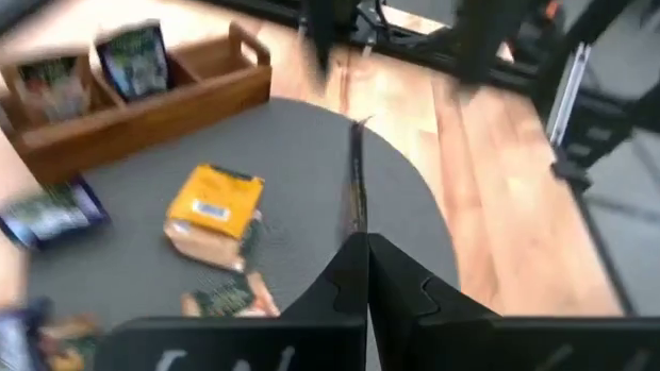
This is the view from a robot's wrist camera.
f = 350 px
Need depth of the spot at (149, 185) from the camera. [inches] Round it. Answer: 13 inches
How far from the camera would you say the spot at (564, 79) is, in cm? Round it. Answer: 54 centimetres
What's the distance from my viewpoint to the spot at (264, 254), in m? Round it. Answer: 0.30 metres
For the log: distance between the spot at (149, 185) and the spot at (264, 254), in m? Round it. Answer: 0.13 metres
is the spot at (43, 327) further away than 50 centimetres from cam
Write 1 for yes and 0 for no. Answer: 0
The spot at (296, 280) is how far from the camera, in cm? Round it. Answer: 30 centimetres
